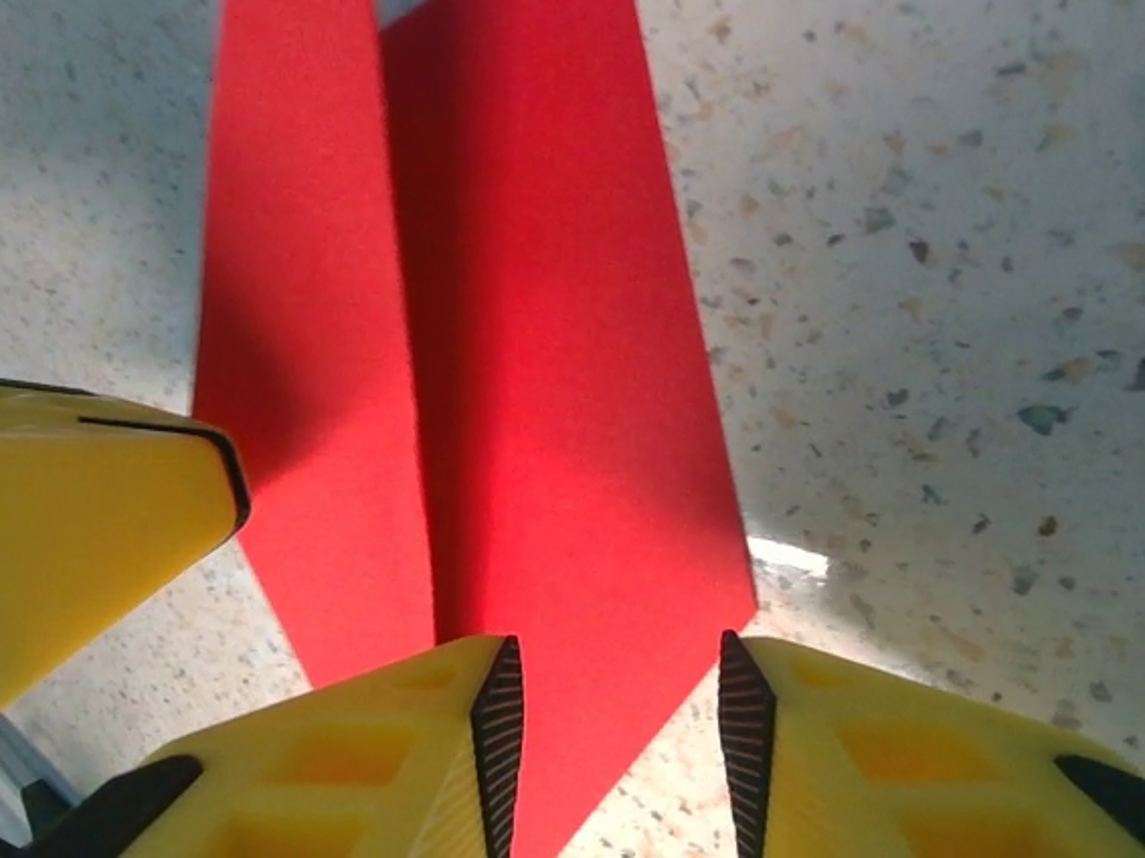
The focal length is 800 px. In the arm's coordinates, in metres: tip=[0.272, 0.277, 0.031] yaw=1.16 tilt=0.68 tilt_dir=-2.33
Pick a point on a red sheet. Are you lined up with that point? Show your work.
Red sheet: at (577, 488)
Going straight down, the gripper lands at: (721, 594)
Gap right in the image ≈ -0.025 m
Gap up in the image ≈ 0.011 m
Image right, in the arm's axes = (cos(yaw), sin(yaw)) = (cos(1.16), sin(1.16)) = (0.399, 0.917)
Image up, in the arm's axes = (-sin(yaw), cos(yaw)) = (-0.917, 0.399)
Move = gap right · image right + gap up · image up = -0.025 · (0.399, 0.917) + 0.011 · (-0.917, 0.399) = (-0.020, -0.019) m
Goal = tip + move = (0.272, 0.277) + (-0.020, -0.019) = (0.252, 0.258) m
Distance to move = √((-0.020)² + (-0.019)²) = 0.028 m
Lined up (within 0.02 m)? 0.028 ≥ 0.02, so no
